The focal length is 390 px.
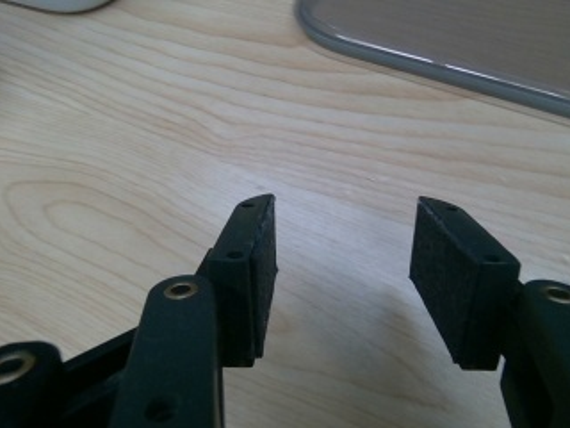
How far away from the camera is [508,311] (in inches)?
2.78

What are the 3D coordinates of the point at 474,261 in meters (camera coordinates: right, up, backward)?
(0.036, -0.009, -0.070)

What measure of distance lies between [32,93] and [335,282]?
16.6 cm

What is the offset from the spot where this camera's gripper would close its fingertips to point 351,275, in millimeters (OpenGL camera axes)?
(5, -13, -12)

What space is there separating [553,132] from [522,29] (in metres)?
0.062

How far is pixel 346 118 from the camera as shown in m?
0.158

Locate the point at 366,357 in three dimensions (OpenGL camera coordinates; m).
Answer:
(0.024, -0.041, -0.110)

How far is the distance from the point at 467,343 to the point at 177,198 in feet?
0.358

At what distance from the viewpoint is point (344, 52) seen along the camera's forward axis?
17.7 cm

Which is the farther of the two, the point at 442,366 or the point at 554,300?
the point at 442,366

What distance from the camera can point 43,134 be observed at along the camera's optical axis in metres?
0.172

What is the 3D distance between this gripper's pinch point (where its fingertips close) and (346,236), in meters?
0.020

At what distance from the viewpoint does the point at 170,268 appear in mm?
132

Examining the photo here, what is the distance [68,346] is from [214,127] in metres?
0.094

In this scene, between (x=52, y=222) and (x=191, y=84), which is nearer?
(x=52, y=222)

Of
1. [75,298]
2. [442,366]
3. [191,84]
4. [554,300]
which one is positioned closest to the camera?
[554,300]

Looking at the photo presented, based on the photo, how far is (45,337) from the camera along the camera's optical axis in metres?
0.126

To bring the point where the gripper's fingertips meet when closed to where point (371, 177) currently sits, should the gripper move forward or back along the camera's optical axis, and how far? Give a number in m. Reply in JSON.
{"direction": "forward", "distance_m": 0.030}

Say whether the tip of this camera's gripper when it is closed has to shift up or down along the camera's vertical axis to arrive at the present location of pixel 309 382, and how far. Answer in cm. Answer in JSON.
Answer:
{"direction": "down", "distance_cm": 4.1}

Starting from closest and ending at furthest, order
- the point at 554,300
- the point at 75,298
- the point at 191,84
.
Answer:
the point at 554,300
the point at 75,298
the point at 191,84

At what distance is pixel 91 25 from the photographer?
0.210m

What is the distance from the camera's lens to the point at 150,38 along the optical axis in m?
0.200

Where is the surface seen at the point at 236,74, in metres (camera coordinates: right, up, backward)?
(-0.022, 0.064, -0.179)

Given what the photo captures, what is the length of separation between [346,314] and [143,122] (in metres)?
0.117

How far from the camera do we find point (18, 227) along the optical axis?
14.8 centimetres

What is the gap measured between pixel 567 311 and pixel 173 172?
0.133 meters

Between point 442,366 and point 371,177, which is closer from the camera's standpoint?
point 442,366
